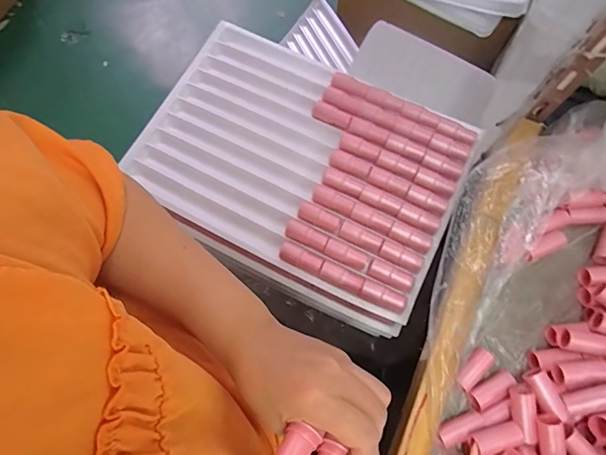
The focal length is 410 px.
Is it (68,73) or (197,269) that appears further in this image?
(68,73)

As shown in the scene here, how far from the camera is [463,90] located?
38.36 inches

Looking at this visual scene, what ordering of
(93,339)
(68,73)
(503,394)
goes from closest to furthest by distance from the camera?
(93,339) → (503,394) → (68,73)

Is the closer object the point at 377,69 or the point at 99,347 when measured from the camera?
the point at 99,347

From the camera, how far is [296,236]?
54.1 centimetres

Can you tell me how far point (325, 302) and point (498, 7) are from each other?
87.2 cm

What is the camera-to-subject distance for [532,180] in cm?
42.1

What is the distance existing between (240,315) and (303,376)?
72 millimetres

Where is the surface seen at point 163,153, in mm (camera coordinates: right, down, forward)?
(-204, -108, 595)

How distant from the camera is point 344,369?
11.41 inches

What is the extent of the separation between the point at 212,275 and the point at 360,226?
0.27 metres

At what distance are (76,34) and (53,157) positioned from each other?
141.7 centimetres

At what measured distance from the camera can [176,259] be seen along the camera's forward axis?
1.070 feet

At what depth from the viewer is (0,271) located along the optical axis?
138 mm

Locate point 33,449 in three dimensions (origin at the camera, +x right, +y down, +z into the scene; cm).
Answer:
(-9.5, 7.8, 14.2)

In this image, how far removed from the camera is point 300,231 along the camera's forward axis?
541mm

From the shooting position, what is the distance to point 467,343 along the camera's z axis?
1.338ft

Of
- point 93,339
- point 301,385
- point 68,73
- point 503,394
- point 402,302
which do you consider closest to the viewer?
point 93,339

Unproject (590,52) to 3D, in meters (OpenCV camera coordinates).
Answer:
(0.280, -0.170, 0.394)

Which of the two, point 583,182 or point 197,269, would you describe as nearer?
point 197,269

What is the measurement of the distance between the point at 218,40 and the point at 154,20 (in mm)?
972

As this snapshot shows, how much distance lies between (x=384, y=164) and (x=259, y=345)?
13.73 inches

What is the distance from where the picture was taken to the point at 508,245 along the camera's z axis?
1.393ft
